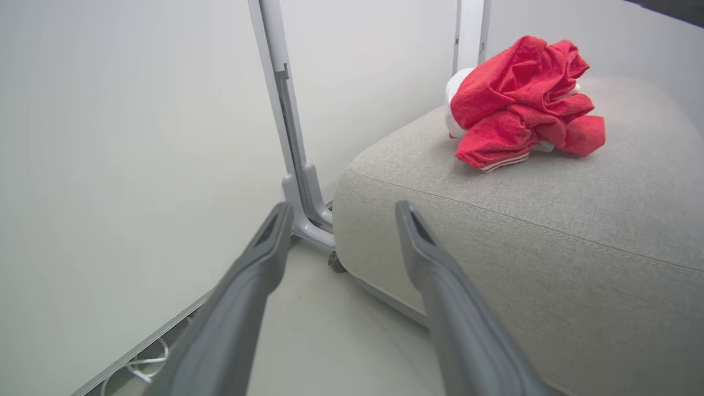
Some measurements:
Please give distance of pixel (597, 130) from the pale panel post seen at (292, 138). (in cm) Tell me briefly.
About 59.1cm.
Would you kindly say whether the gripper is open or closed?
It is open.
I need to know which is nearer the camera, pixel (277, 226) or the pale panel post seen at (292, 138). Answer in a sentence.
That would be pixel (277, 226).
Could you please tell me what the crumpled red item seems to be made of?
It seems to be made of soft fabric.
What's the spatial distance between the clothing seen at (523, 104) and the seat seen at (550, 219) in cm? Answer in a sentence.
They're about 14.5cm apart.
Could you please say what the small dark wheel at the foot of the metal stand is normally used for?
Rolling the stand around.
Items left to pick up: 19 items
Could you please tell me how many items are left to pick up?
There are 19 items left to pick up.
